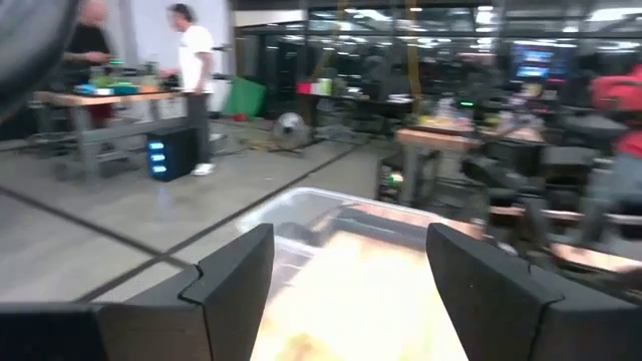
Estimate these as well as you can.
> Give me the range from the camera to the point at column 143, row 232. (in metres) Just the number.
2.29
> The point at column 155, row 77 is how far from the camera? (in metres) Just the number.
3.33
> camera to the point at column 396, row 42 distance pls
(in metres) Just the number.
4.55
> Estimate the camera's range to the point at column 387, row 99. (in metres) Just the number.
4.06
